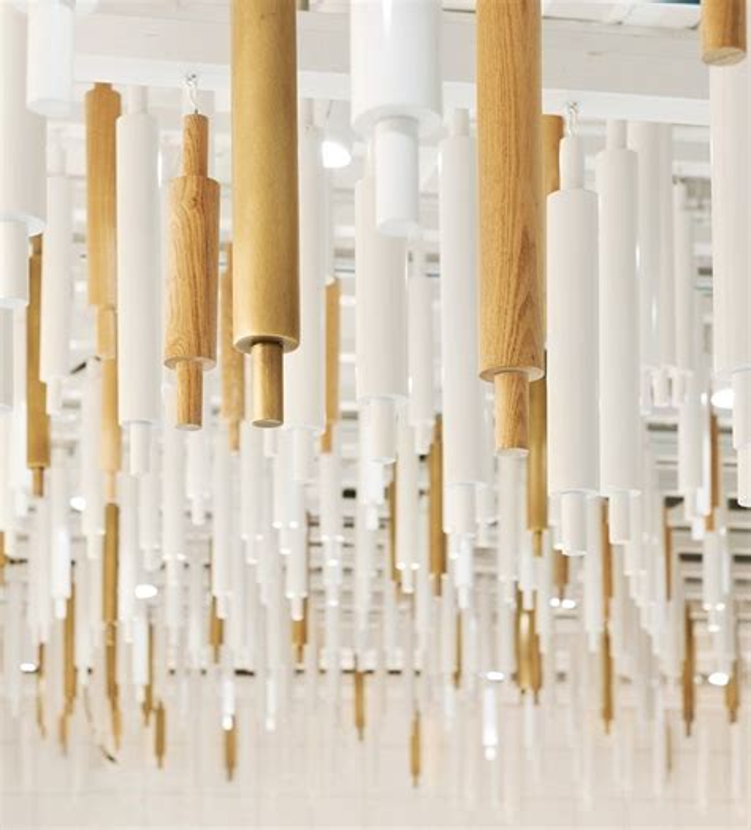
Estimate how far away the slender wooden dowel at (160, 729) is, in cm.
1645.8
